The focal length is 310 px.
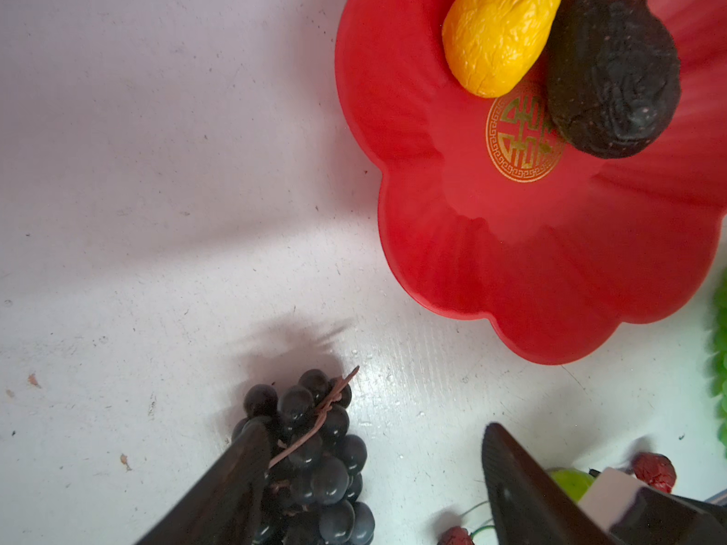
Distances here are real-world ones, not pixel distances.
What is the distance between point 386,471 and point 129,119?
25.4cm

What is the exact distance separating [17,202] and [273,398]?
158 mm

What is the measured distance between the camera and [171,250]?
17.5 centimetres

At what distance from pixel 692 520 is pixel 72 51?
1.104 feet

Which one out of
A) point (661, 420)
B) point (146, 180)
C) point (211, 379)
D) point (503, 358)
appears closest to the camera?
point (146, 180)

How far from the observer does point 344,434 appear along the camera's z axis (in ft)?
0.55

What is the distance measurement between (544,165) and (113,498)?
1.090 feet

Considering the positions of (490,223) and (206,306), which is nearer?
(206,306)

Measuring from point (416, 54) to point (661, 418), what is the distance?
0.34 metres

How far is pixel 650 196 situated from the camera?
0.20 metres

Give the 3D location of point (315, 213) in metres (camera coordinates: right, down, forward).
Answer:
(-0.028, -0.033, 0.185)

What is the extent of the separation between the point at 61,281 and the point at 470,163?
23.9cm

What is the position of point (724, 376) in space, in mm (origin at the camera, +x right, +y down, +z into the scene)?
(312, 85, 258)

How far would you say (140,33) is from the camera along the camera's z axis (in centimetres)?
15.7

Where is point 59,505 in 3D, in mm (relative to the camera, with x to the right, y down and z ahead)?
(-174, 125, 185)

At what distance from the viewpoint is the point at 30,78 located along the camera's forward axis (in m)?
0.15

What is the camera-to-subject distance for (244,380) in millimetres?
193

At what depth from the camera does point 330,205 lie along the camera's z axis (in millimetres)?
186

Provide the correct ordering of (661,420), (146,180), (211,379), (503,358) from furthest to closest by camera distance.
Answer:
(661,420), (503,358), (211,379), (146,180)

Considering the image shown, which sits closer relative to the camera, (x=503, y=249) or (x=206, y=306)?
(x=206, y=306)

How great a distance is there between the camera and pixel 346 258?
192 millimetres

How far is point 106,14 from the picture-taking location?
15.4 cm

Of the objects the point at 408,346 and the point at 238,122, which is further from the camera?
the point at 408,346
